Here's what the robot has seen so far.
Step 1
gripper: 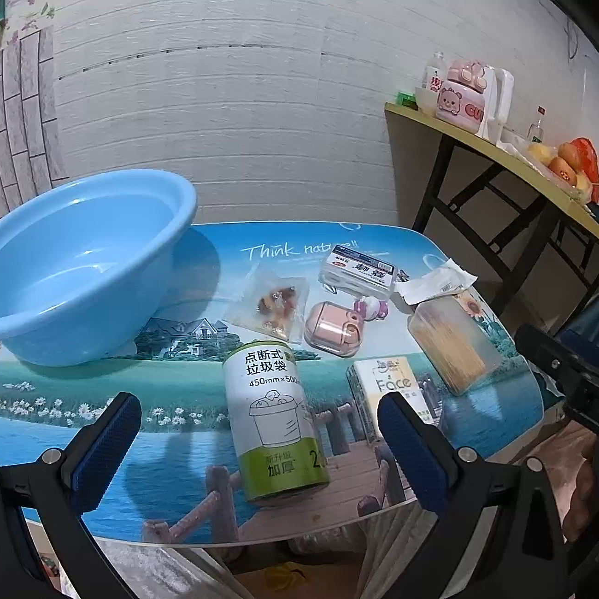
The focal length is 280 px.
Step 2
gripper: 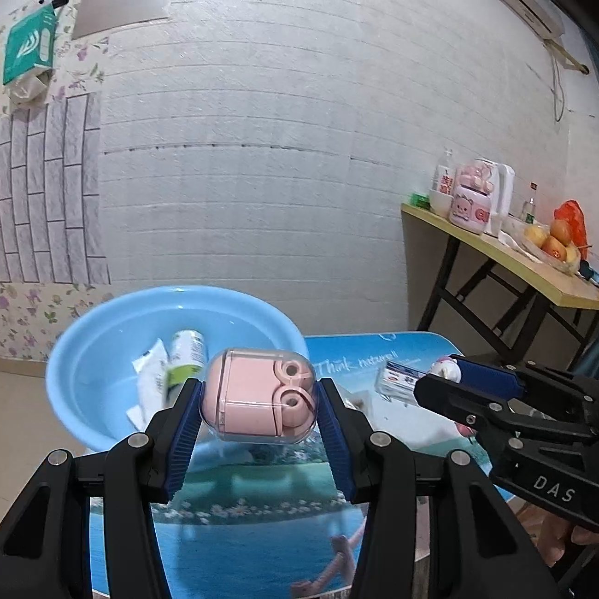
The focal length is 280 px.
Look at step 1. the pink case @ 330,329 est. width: 48 millimeters.
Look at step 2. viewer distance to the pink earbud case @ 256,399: 103 millimeters.
